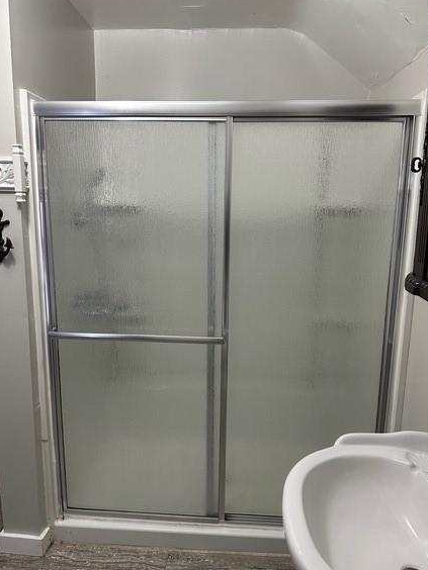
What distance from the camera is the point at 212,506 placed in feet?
6.37

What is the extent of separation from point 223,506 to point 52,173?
5.12 ft

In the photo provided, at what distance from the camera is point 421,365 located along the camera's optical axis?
5.18 ft

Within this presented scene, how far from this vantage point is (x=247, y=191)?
1701 millimetres

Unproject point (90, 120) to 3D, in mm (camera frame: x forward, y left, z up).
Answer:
(1709, 463, 617)

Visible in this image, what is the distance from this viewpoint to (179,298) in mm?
1806

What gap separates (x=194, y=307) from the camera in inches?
71.0

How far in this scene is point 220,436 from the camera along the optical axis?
187 cm

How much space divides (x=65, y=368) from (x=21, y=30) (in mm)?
1282

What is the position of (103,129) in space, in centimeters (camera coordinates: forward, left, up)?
(172, 42, 59)

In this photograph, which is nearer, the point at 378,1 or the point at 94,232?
the point at 378,1

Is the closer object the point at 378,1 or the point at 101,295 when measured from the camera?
the point at 378,1

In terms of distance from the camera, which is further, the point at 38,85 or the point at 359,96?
the point at 359,96

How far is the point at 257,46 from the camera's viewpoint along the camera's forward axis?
2.27 meters

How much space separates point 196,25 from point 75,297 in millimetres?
1457

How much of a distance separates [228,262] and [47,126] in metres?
0.86

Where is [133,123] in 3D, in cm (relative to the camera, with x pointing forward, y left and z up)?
(170, 30, 60)

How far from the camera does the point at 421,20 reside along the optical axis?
1414 millimetres

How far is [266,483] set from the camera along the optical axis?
1.92m

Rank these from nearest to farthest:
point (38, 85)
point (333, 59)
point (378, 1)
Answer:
point (378, 1) < point (38, 85) < point (333, 59)

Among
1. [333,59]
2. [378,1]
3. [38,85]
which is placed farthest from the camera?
[333,59]

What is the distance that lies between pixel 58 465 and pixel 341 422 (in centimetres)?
123

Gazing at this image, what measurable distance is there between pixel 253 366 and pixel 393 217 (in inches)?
31.1
